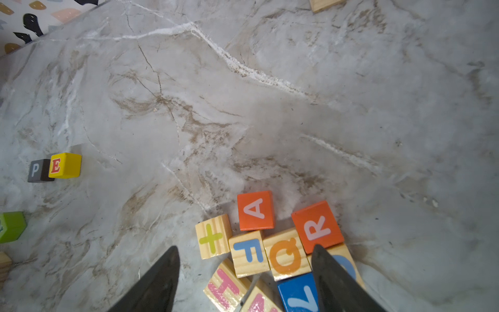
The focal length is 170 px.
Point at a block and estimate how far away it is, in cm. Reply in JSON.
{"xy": [314, 220], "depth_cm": 13.6}
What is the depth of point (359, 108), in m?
0.153
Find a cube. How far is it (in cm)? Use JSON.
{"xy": [65, 168], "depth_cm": 22.7}
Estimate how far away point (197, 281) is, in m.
0.169
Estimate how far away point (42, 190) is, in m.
0.259
